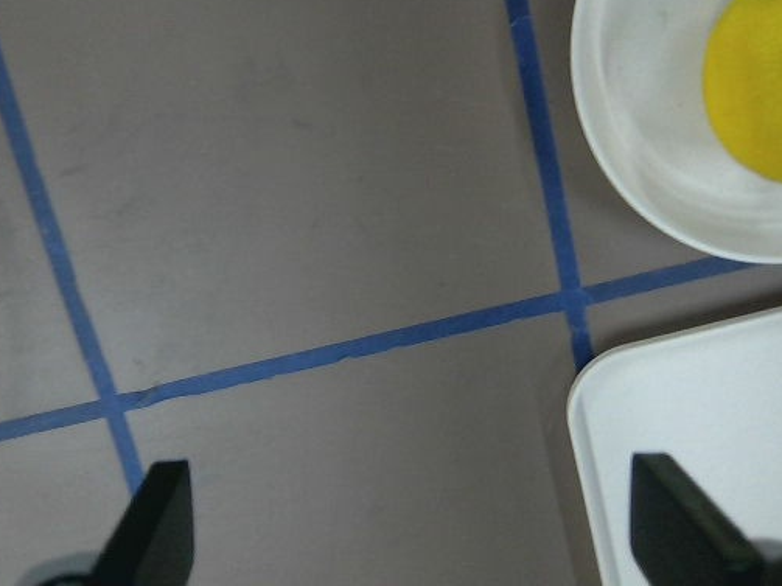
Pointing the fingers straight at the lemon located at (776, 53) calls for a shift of fifteen centimetres to the right and eleven centimetres up.
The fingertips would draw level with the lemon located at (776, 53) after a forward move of twelve centimetres.
